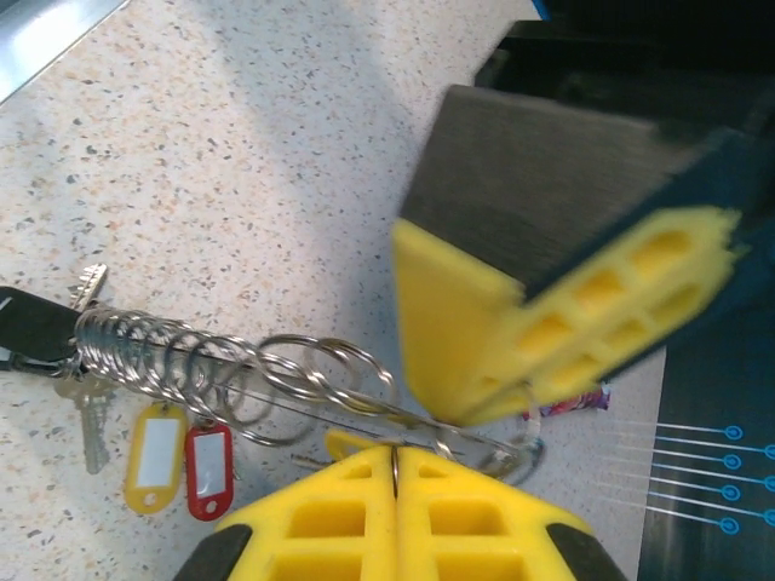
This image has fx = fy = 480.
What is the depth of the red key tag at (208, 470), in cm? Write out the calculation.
Real size ~ 4.5 cm
Edges: (207, 425), (211, 519)
Size in pixels = sqrt((211 - 207)**2 + (519 - 425)**2) = 94 px
Distance = focal length * real size / size in pixels = 480 * 4.5 / 94 = 23.0 cm
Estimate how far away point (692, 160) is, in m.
0.064
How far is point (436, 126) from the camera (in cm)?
10.0
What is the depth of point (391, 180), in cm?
33.5
